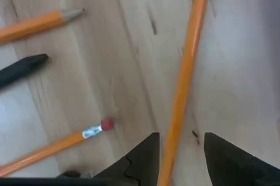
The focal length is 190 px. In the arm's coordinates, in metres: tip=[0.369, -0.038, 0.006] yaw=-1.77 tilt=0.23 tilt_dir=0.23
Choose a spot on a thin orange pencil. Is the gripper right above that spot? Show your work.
Thin orange pencil: at (179, 111)
Where the gripper would land: (183, 131)
Gap right in the picture ~ -0.003 m
Gap up in the picture ~ 0.014 m
Picture right, in the arm's axes = (cos(yaw), sin(yaw)) = (cos(-1.77), sin(-1.77)) = (-0.198, -0.980)
Picture up, in the arm's axes = (-sin(yaw), cos(yaw)) = (0.980, -0.198)
Move = gap right * picture right + gap up * picture up = -0.003 * (-0.198, -0.980) + 0.014 * (0.980, -0.198) = (0.014, 0.000) m
Target = tip + move = (0.369, -0.038) + (0.014, 0.000) = (0.383, -0.038) m
Length of the move = sqrt(0.014**2 + 0.000**2) = 0.014 m
Lined up (within 0.02 m)? 0.014 < 0.02, so yes
